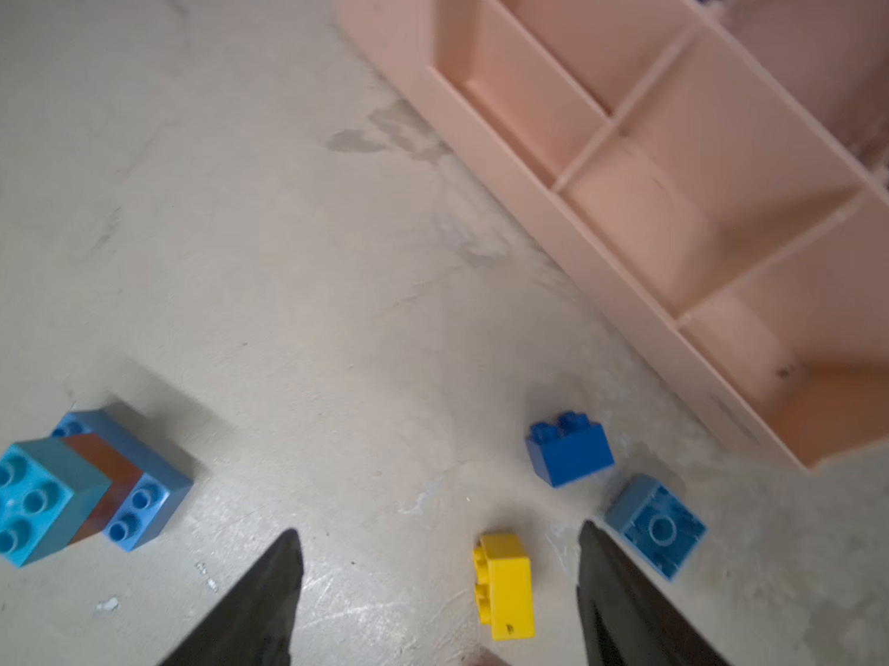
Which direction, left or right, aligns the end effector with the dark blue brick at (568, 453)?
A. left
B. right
B
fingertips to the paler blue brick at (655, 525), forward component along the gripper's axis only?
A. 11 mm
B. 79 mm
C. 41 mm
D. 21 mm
B
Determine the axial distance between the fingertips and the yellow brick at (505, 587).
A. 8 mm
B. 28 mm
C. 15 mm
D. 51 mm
D
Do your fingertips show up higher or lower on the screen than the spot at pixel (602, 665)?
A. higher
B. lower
A
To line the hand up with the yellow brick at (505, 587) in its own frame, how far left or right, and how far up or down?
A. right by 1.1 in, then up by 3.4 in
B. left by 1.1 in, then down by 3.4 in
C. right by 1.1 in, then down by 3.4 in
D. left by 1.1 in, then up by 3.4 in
C
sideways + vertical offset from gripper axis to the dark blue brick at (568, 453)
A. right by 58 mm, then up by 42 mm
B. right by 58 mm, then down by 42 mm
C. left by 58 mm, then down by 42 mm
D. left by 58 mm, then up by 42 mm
B
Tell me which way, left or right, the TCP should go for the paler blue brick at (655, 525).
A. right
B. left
A
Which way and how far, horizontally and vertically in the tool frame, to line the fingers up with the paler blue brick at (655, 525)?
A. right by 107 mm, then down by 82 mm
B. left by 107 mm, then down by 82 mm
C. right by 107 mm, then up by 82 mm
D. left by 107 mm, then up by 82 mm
A
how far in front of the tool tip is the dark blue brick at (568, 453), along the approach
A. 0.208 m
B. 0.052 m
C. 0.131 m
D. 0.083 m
D
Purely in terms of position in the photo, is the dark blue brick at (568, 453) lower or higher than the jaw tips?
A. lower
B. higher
B
